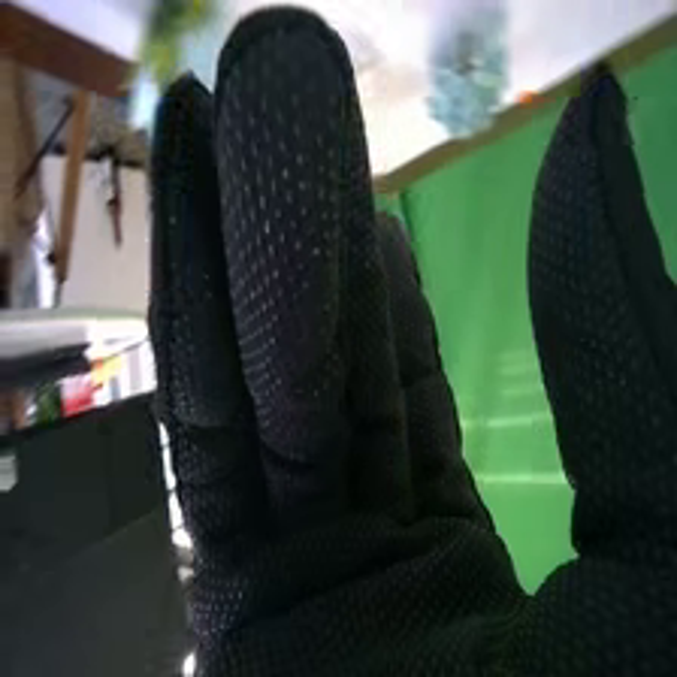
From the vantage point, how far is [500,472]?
46.24 inches

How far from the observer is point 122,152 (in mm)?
2015

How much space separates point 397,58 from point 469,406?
1.116m

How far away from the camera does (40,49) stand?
0.157m

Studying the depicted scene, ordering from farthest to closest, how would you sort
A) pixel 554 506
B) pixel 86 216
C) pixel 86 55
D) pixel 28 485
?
pixel 86 216
pixel 554 506
pixel 28 485
pixel 86 55

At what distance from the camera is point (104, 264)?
195.3 cm

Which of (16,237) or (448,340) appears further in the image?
(448,340)

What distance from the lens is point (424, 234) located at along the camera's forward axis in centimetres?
124.9

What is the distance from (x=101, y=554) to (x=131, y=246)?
66.83 inches

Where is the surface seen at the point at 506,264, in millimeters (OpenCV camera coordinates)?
(528, -130, 1093)

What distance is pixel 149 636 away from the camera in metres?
0.739

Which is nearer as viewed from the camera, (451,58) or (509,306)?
(451,58)

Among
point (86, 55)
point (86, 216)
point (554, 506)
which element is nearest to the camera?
point (86, 55)

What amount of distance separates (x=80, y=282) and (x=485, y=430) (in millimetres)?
2078

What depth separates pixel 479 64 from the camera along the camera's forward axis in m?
0.193

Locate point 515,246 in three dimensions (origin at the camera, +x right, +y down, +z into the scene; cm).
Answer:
(54.6, -16.0, 107.1)

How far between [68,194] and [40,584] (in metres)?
0.485

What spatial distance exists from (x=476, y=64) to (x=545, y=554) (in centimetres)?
120.2

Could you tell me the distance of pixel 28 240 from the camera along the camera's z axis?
701mm

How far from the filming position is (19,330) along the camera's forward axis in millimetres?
535

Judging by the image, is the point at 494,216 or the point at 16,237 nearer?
the point at 16,237

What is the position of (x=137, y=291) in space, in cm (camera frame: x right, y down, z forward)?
(-125.2, -15.5, 208.0)

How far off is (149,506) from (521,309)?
1084mm
